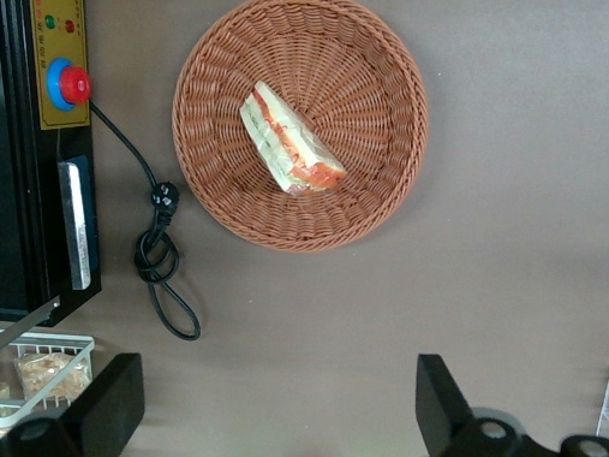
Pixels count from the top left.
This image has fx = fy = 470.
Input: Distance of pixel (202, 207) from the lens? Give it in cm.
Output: 62.7 cm
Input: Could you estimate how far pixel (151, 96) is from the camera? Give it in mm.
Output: 594 mm
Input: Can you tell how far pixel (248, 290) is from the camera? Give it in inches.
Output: 25.7 in
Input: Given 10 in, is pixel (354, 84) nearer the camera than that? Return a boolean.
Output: false
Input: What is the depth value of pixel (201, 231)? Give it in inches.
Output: 25.0 in
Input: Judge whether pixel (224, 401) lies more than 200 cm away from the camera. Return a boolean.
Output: false
